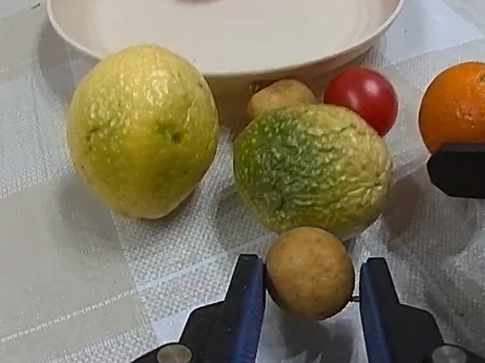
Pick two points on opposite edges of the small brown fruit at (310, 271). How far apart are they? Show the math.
Physical size: about 2.4 cm
Edge pixels: (299, 315), (321, 229)
Size in the image = sqrt((321 - 299)^2 + (315 - 229)^2) = 89 px
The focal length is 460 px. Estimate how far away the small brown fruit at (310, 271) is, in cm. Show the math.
Depth = focal length * physical size / size in the image = 460 * 2.4 / 89 = 12.4 cm
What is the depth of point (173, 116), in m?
0.13
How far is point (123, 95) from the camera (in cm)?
12.6
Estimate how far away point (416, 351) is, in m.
0.08
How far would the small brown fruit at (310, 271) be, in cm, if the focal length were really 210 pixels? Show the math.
Depth = focal length * physical size / size in the image = 210 * 2.4 / 89 = 5.7 cm
